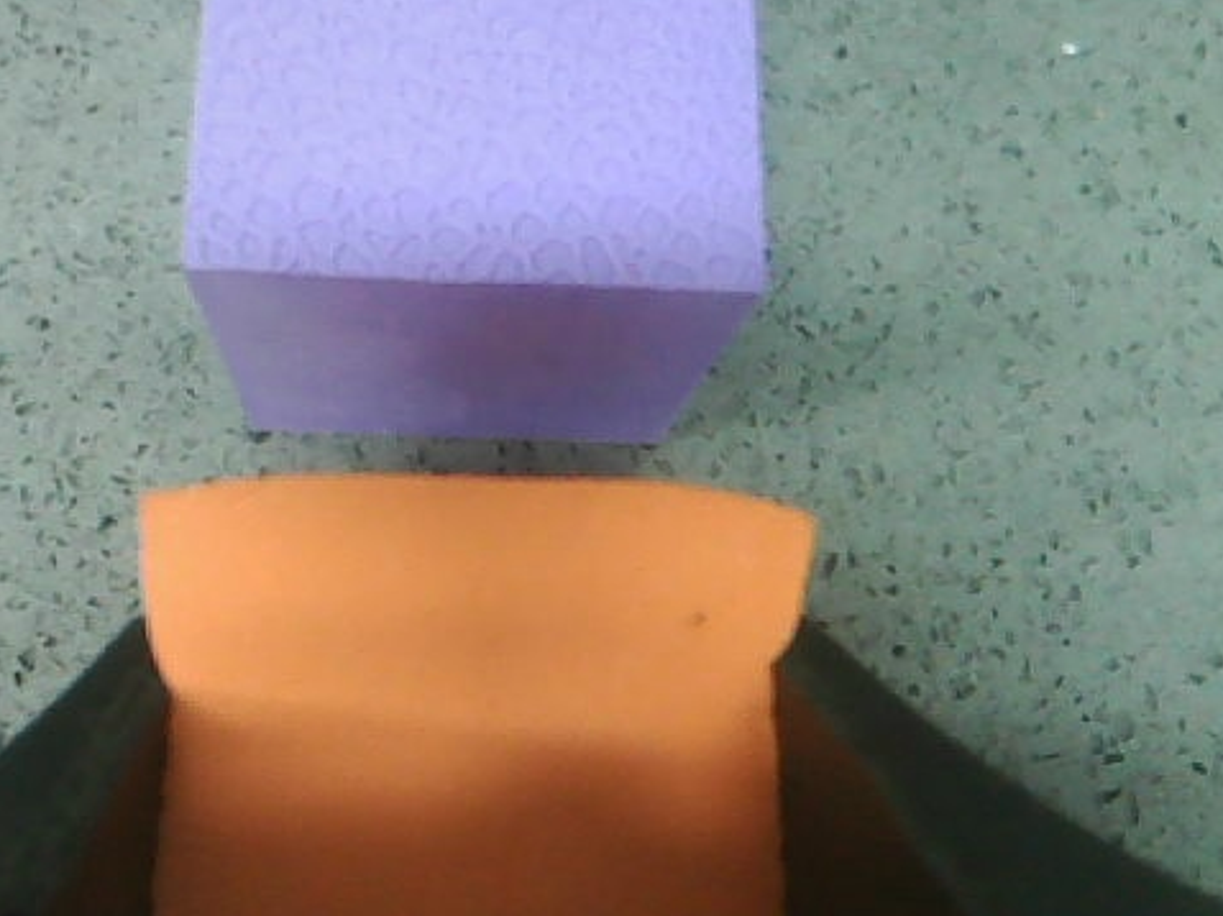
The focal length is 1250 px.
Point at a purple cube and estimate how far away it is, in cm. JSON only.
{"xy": [474, 200], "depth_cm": 13.0}
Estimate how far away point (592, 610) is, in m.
0.10
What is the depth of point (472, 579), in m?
0.10
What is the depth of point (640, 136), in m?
0.13
